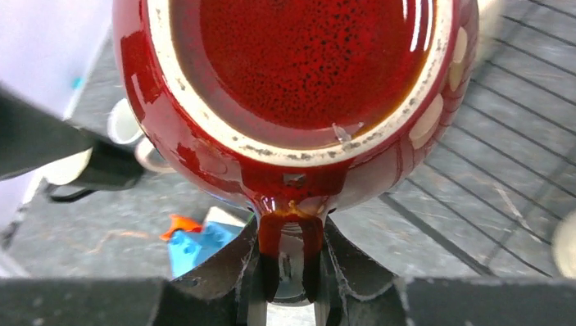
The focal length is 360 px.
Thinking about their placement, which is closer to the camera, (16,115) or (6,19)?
(16,115)

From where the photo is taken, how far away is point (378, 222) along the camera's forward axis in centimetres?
41.0

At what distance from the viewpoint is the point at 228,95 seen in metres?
0.073

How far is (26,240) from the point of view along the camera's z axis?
2.096 feet

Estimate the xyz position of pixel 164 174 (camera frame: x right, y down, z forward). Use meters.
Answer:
(-0.191, 0.017, 0.551)

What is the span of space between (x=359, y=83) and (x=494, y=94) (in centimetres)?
38.9

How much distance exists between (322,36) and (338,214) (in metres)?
0.369

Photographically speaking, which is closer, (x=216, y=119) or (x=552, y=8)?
(x=216, y=119)

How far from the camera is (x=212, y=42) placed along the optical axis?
0.239 ft

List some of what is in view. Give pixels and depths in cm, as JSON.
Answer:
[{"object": "red mug", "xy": [302, 68], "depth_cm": 7.6}]

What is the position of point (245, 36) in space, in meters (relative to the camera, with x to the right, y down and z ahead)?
(-0.009, -0.026, 0.074)

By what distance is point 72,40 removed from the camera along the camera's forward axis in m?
0.715

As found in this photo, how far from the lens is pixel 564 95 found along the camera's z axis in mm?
367

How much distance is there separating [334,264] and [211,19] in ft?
0.201

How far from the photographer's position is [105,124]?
24.87 inches

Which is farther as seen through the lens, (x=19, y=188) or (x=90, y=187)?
(x=19, y=188)

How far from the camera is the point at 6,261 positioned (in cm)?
64.5
